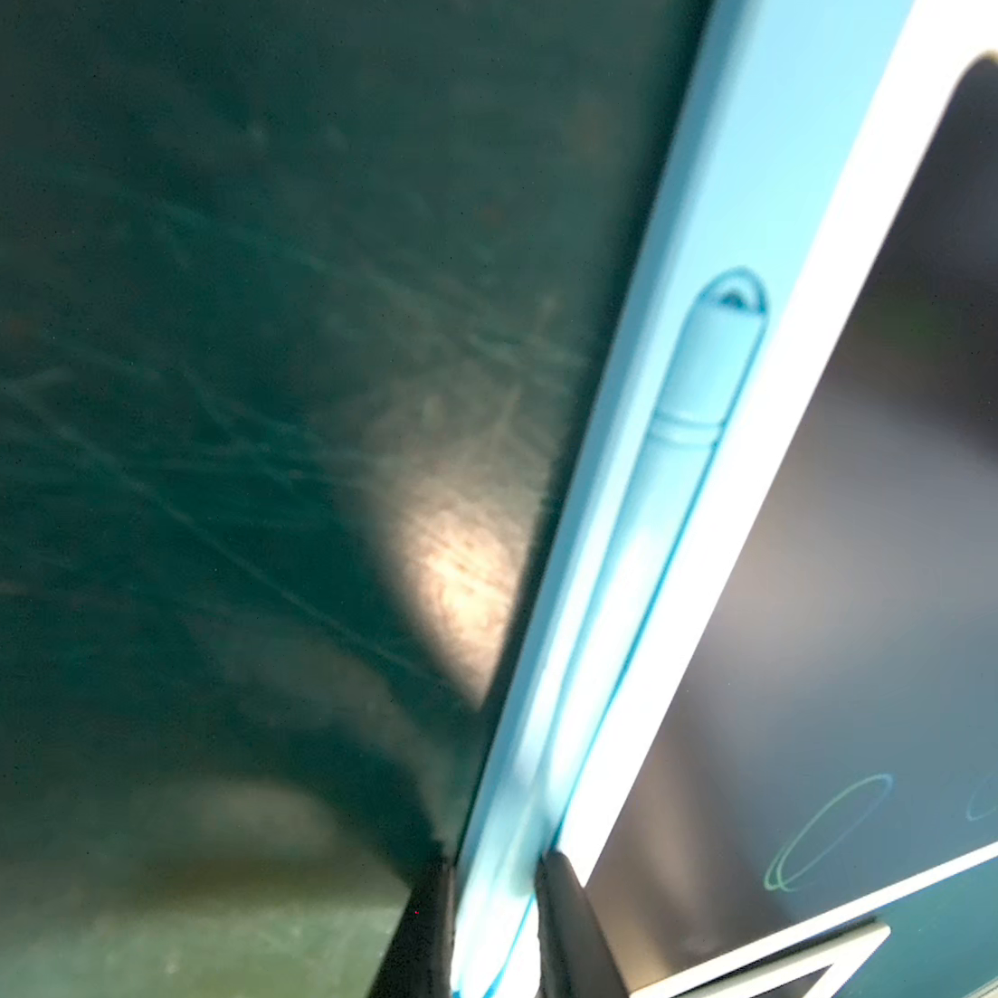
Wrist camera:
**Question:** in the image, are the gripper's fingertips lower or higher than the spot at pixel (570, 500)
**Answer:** lower

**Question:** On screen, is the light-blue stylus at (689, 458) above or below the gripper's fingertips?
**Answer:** above

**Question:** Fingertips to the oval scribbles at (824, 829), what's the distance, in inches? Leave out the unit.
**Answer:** 3.4

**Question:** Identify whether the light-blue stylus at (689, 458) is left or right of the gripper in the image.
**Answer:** right

